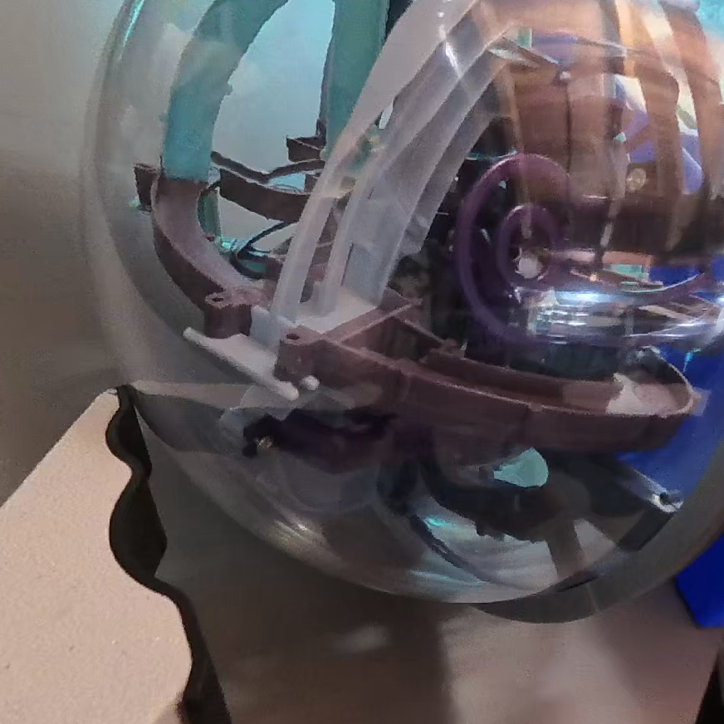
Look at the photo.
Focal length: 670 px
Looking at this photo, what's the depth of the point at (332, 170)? Estimated at 10.4 cm.
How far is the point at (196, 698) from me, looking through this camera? The depth is 6.9 cm.
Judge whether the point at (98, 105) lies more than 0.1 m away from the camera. yes
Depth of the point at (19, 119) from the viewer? Somewhere near 31.8 cm.
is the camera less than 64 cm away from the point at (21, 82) yes
